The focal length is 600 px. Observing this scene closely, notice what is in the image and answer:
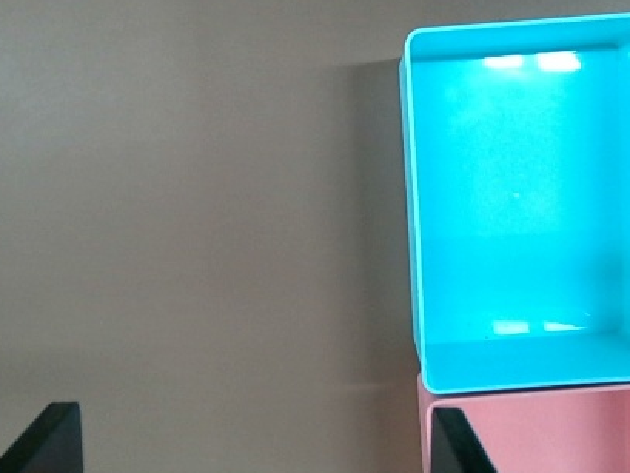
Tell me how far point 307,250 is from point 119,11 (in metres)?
0.305

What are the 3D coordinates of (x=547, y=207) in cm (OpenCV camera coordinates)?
(23.7, -3.1, 61.1)

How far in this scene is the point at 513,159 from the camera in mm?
604

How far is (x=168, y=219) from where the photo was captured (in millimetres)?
609

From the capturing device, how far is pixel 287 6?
1.897ft

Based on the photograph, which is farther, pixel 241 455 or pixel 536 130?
pixel 241 455

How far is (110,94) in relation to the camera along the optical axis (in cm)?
58.9

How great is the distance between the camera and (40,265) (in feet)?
2.015

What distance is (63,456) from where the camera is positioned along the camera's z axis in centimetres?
14.1

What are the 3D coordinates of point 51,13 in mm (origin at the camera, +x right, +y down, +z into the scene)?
(-264, -224, 577)

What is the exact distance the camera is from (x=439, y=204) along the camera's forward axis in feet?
2.003

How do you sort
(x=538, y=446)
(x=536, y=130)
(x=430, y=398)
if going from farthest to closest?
1. (x=538, y=446)
2. (x=536, y=130)
3. (x=430, y=398)

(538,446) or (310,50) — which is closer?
(310,50)

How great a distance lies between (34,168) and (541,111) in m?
0.518

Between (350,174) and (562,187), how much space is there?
0.711 feet

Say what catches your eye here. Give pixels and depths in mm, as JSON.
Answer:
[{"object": "empty pink bin", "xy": [575, 447], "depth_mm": 642}]

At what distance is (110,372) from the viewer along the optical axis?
24.84 inches

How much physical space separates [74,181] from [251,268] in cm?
20.3
